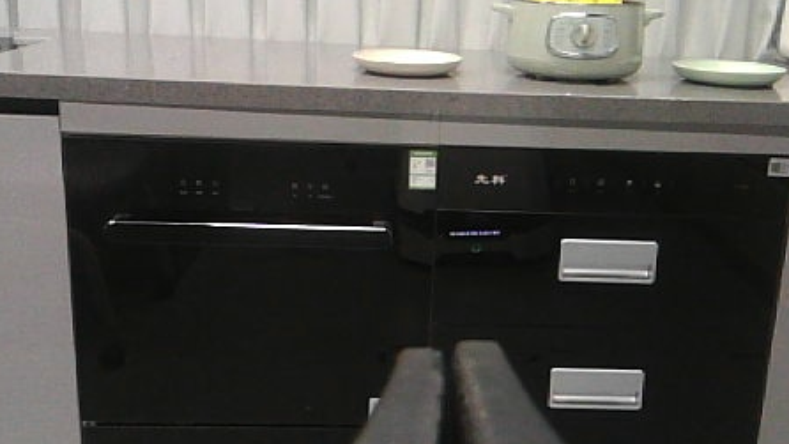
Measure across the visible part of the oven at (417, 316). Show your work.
Real size ≈ 116.9 cm
Endpoints: (73, 306), (773, 327)
Size in pixels = √((773 − 73)² + (327 − 306)²) = 700 px
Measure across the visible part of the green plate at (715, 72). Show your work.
Real size ≈ 17.7 cm
Endpoints: (676, 71), (782, 76)
Size in pixels = √((782 − 676)² + (76 − 71)²) = 106 px
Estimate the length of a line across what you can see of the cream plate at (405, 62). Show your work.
Real size ≈ 17.7 cm
Endpoints: (356, 62), (459, 62)
Size in pixels = 459 − 356 = 103 px
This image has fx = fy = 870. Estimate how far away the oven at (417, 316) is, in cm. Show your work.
Distance = focal length × real size / size in pixels = 870 × 116.9 / 700 = 145.3 cm
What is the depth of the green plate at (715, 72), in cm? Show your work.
Distance = focal length × real size / size in pixels = 870 × 17.7 / 106 = 145.3 cm
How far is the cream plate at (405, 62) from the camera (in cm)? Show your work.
Distance = focal length × real size / size in pixels = 870 × 17.7 / 103 = 149.5 cm
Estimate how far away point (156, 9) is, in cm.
194.3
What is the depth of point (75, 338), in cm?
144.2
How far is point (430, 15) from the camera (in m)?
1.96
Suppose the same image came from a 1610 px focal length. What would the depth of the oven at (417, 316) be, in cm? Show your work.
Distance = focal length × real size / size in pixels = 1610 × 116.9 / 700 = 268.9 cm
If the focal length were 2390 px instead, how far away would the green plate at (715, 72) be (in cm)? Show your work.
Distance = focal length × real size / size in pixels = 2390 × 17.7 / 106 = 399.1 cm
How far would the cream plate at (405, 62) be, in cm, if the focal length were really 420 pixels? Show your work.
Distance = focal length × real size / size in pixels = 420 × 17.7 / 103 = 72.2 cm
